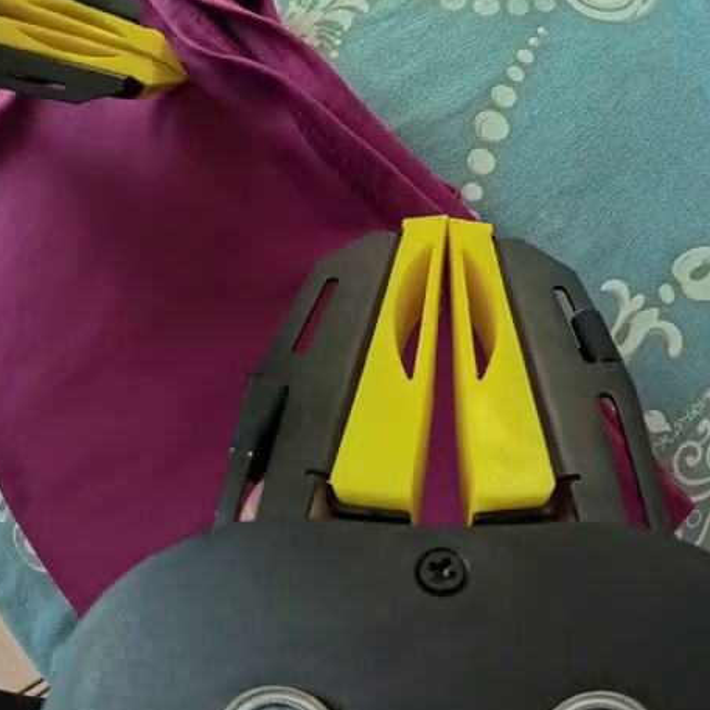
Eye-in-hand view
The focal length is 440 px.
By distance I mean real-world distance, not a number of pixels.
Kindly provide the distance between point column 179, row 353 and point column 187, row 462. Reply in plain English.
The vector from point column 179, row 353 to point column 187, row 462 has a length of 0.063 meters.

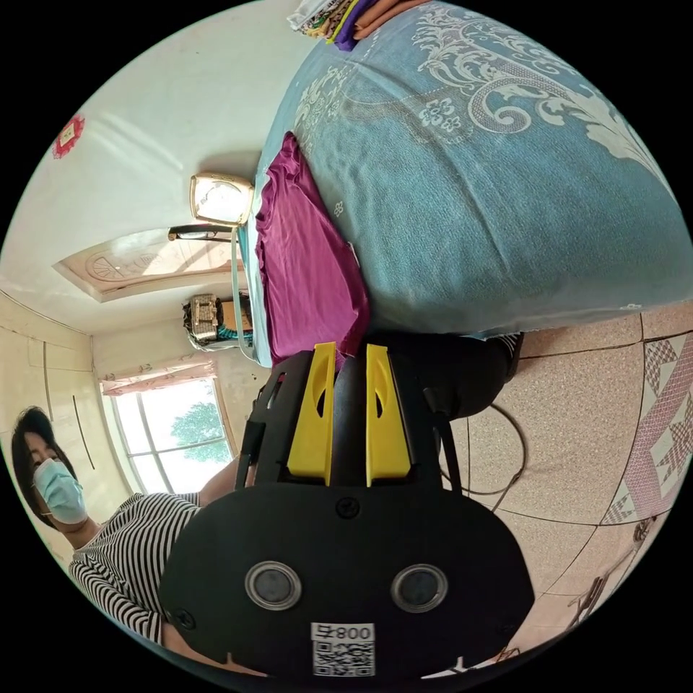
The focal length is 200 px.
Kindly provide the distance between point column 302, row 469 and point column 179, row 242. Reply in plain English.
The vector from point column 302, row 469 to point column 179, row 242 has a length of 2.114 meters.

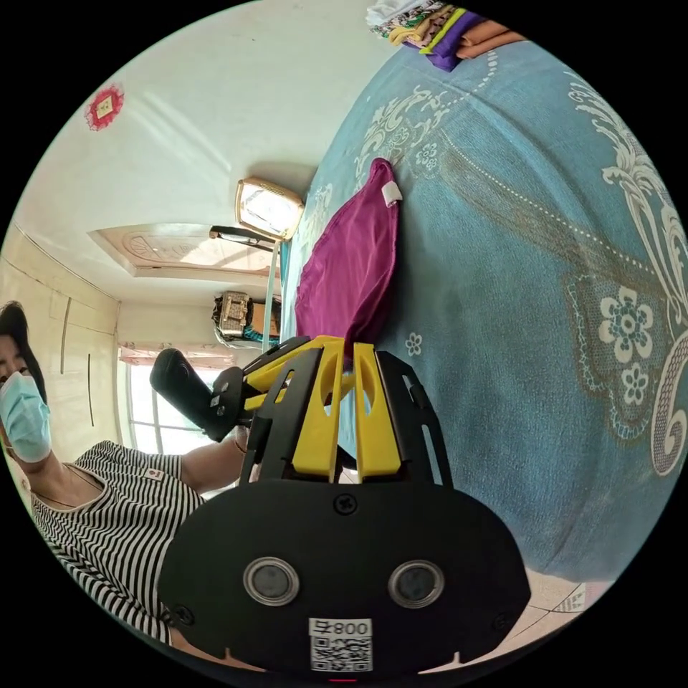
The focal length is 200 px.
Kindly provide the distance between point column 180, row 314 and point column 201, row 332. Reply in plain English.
The vector from point column 180, row 314 to point column 201, row 332 has a length of 0.499 meters.

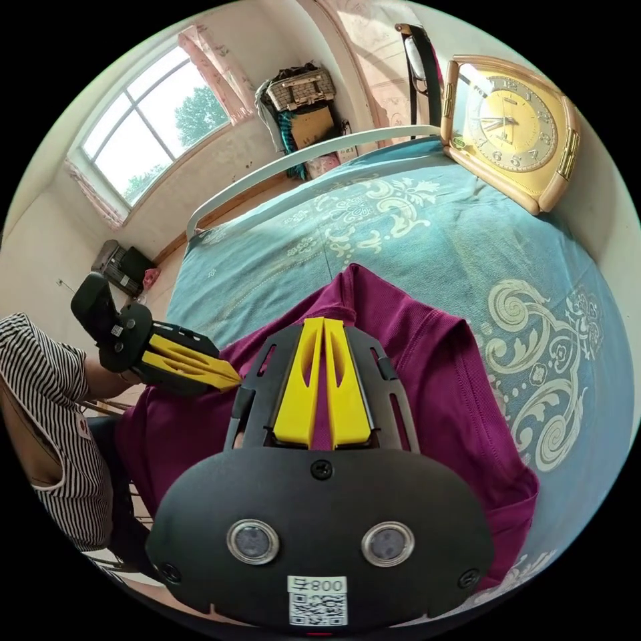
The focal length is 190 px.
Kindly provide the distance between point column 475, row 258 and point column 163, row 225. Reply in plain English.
The vector from point column 475, row 258 to point column 163, row 225 has a length of 3.742 meters.

